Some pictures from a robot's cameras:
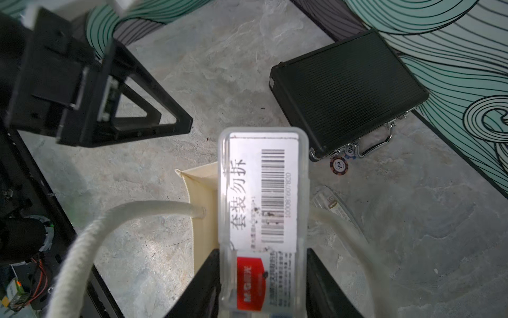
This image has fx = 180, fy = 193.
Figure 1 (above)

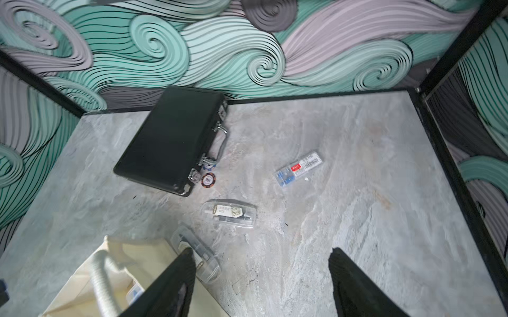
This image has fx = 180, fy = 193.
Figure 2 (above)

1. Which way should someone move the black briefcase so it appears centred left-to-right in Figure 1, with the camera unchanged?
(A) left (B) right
A
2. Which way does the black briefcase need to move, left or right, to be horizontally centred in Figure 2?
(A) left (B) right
B
